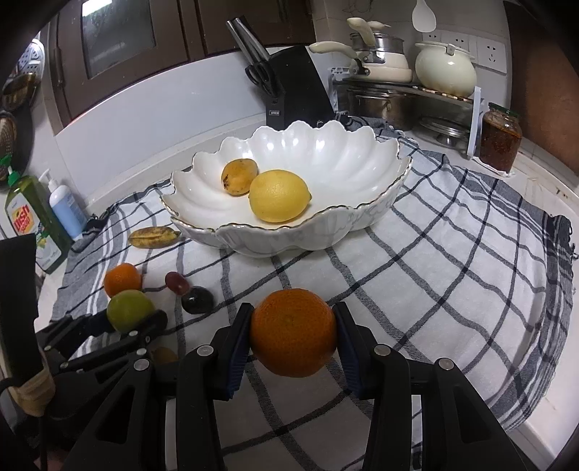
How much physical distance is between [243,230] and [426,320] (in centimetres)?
15.2

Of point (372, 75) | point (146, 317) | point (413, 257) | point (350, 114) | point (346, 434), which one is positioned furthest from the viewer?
point (350, 114)

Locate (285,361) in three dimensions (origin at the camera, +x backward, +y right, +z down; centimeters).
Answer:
(-8.9, -0.3, 4.9)

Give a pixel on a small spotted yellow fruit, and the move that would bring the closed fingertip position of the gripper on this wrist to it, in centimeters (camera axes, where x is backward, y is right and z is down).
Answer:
(239, 177), offset (-14.6, -7.1, -13.0)

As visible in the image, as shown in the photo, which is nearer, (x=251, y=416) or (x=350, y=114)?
(x=251, y=416)

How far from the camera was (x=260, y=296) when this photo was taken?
0.187 metres

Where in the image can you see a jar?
[501, 139]

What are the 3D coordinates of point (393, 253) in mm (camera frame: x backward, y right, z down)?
(-200, 97, 4)

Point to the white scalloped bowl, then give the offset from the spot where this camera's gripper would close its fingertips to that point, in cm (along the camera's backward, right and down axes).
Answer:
(362,213), offset (-2.9, 5.1, -6.3)

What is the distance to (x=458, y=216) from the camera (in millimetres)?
223

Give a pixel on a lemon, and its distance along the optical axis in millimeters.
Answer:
(278, 195), 210 millimeters

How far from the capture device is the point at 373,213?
174mm

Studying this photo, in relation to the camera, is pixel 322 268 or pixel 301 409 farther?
pixel 322 268

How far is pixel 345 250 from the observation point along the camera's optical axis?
0.691 feet

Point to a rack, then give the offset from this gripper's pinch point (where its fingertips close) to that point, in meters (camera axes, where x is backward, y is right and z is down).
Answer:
(416, 90), offset (-0.209, 0.268, -0.382)

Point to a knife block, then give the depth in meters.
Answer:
[295, 90], 0.397 meters

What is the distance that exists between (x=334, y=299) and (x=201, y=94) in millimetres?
517

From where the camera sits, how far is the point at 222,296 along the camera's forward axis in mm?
191

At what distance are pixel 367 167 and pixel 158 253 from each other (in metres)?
0.297

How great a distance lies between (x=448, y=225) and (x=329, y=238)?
0.534 ft

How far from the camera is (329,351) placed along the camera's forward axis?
94 millimetres

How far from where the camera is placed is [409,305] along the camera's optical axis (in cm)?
15.8

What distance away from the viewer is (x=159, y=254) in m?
0.248
